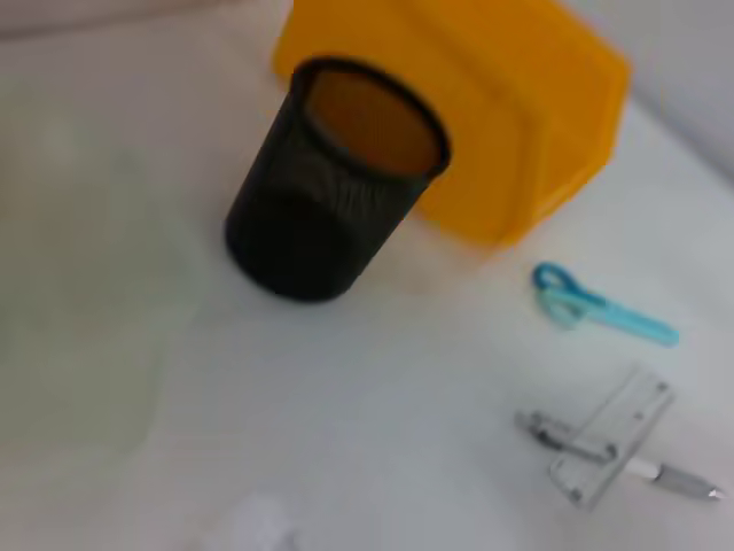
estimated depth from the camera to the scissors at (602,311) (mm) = 477
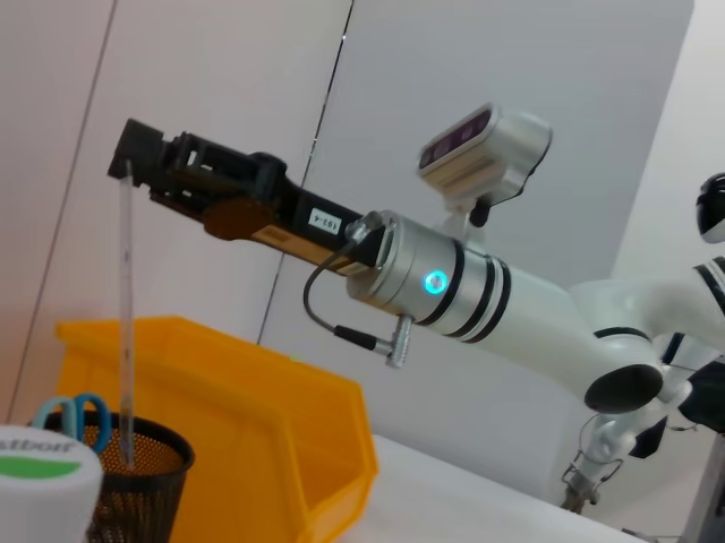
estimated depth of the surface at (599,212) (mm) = 791
